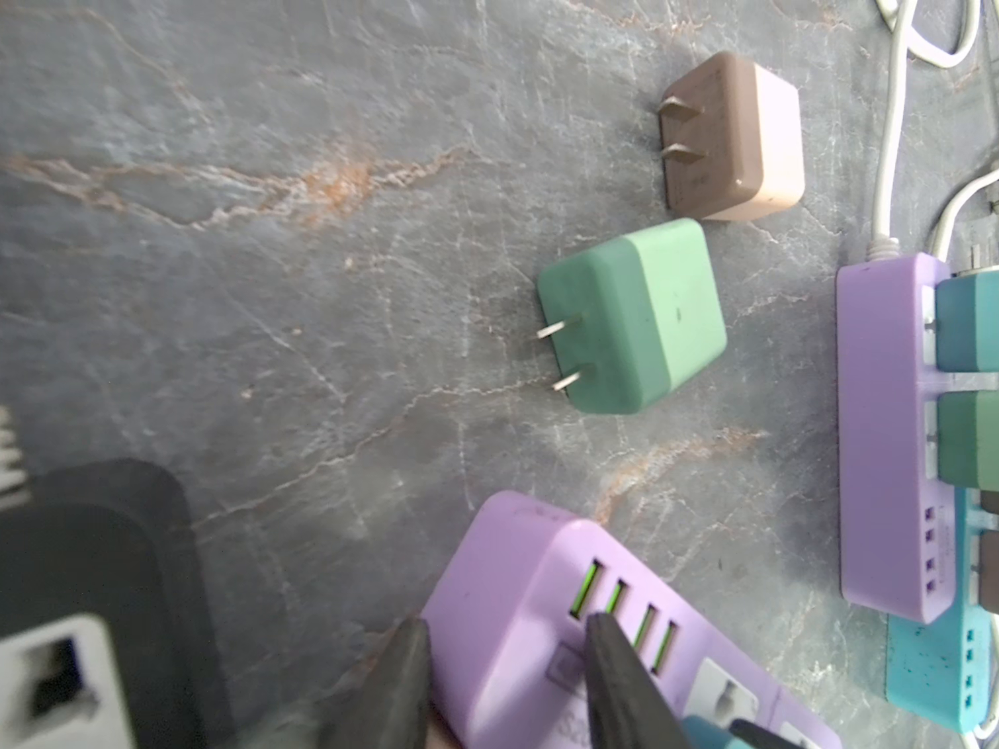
If the image's left-right axis were kept as is, which side of the brown plug seen at column 728, row 137 would the teal strip be on: right or left?
Right.

Should a planner that only sees the right half of the picture be able to grasp the teal strip?
Yes.

A rangefinder aimed at the teal strip accidentally measured the loose green plug seen at column 630, row 316 instead. Is the resulting reading for the teal strip too high or too low?
Too low.

After a quarter turn clockwise of the image, which of the loose green plug seen at column 630, row 316 or the teal strip lies closer to the right edge?
The loose green plug.

If the image were displayed upside down on a monitor, which of the loose green plug seen at column 630, row 316 or the brown plug seen at column 728, row 137 would a viewer see further up the screen?
The loose green plug.

Using a camera frame where z increases straight out from the lens, is the z value of the teal strip smaller than that of the loose green plug seen at column 630, row 316?
No.

